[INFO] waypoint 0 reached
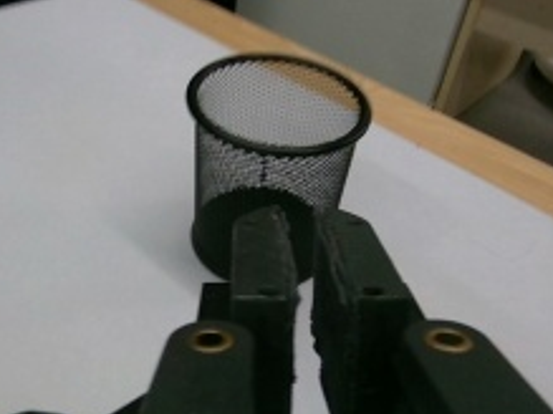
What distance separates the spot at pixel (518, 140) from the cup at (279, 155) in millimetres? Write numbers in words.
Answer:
One thousand five hundred ninety-nine millimetres
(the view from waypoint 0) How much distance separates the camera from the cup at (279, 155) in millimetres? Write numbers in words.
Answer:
Two hundred forty millimetres
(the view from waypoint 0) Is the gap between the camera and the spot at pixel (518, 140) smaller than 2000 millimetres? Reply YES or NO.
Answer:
YES
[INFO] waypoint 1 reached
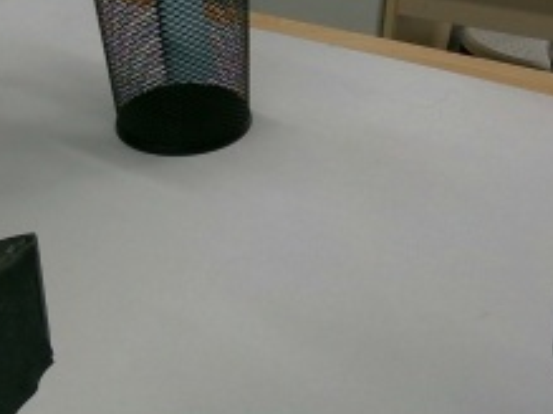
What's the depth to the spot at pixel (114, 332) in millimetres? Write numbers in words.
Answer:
Two hundred four millimetres
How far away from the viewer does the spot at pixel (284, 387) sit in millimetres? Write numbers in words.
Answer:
One hundred eighty-six millimetres
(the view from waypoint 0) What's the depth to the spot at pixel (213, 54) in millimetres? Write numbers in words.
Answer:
Five hundred nine millimetres
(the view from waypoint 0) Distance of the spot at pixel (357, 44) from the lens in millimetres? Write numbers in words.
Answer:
One thousand six hundred twenty-three millimetres
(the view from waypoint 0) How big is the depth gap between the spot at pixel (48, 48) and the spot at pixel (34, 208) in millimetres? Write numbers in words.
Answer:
One hundred fifty-one millimetres
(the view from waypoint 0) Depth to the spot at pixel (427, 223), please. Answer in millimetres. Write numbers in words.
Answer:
Three hundred sixty-three millimetres
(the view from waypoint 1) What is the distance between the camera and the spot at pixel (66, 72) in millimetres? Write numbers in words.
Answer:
Four hundred five millimetres
